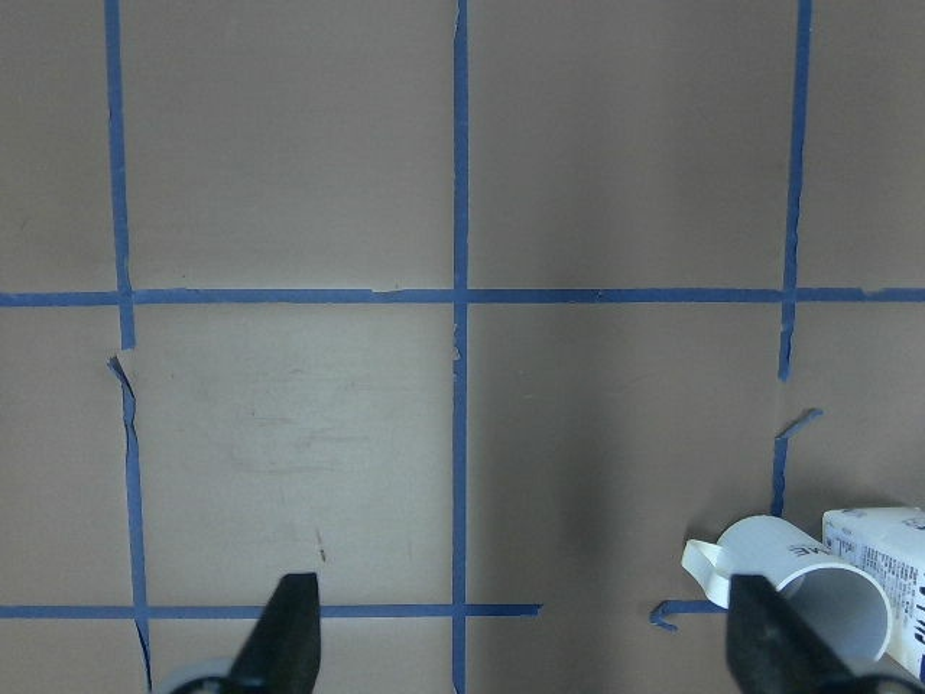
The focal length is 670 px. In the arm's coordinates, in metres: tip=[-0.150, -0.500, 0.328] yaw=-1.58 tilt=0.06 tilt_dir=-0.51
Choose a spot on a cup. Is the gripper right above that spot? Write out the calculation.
Cup: pixel (836, 599)
Going straight down, the gripper lands at: (474, 402)
Gap right in the image ≈ 0.244 m
Gap up in the image ≈ -0.136 m
Image right, in the arm's axes = (cos(yaw), sin(yaw)) = (cos(-1.58), sin(-1.58)) = (-0.009, -1.000)
Image up, in the arm's axes = (-sin(yaw), cos(yaw)) = (1.000, -0.009)
Move = gap right × image right + gap up × image up = 0.244 × (-0.009, -1.000) + (-0.136) × (1.000, -0.009) = (-0.138, -0.243) m
Target = tip + move = (-0.150, -0.500) + (-0.138, -0.243) = (-0.288, -0.743) m
Distance to move = √((-0.138)² + (-0.243)²) = 0.279 m
Lined up (within 0.02 m)? 0.279 ≥ 0.02, so no
